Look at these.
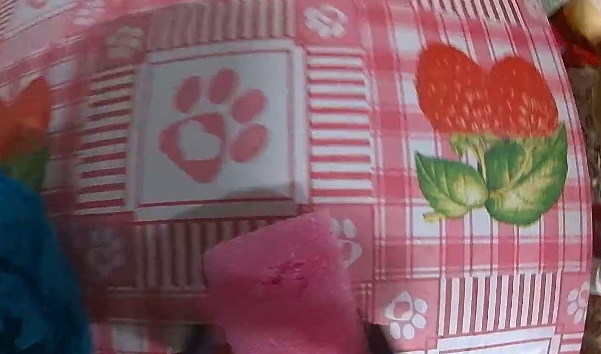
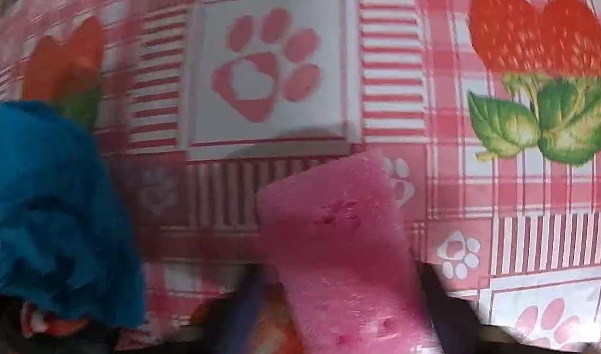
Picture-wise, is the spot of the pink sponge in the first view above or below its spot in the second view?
below

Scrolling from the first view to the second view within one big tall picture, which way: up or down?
down

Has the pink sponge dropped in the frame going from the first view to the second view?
no

